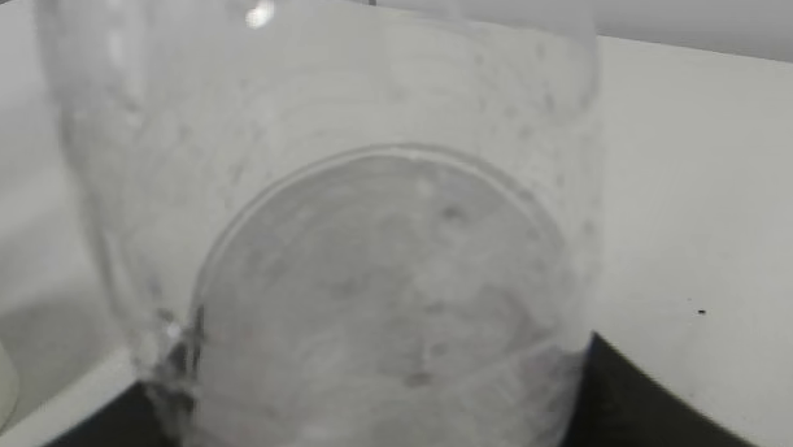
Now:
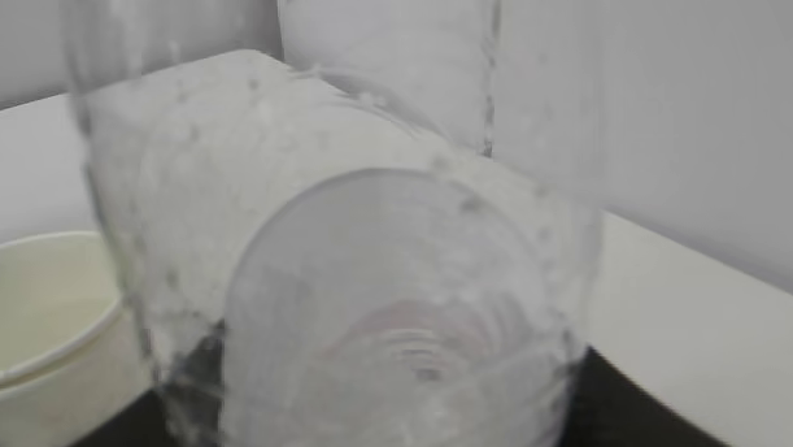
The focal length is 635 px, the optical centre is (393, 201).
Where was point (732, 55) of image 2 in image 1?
out of view
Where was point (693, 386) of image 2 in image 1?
[581, 114]
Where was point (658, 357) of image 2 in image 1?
[549, 104]
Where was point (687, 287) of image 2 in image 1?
[566, 54]
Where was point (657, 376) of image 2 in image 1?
[550, 115]
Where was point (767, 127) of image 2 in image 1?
out of view
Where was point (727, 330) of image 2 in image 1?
[603, 74]
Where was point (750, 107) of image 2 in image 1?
out of view
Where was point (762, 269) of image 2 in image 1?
[626, 28]
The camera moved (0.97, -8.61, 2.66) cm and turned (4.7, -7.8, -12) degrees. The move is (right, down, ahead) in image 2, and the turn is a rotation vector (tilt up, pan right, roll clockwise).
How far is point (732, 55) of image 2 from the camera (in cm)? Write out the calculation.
In image 1: out of view, so can't triangulate
Depth ≈ 37.3 cm
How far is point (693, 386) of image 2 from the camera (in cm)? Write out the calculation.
In image 1: (581, 114)
Lens distortion: small
With the camera's turn undone = (581, 114) rotated by (-4.7, 7.8, 12) degrees = (687, 215)
Parallax in y = 215 - 386 = -171 px
Pixels from centre = 215 - 201 = 14 px
Depth = (focal length * move down - pixels from centre * move ahead) / parallax = (635 * (-8.61) - 14 * 2.66) / (-171) = (-5467.35 - 37.24) / (-171) = -5504.59 / (-171) = 32.2 cm
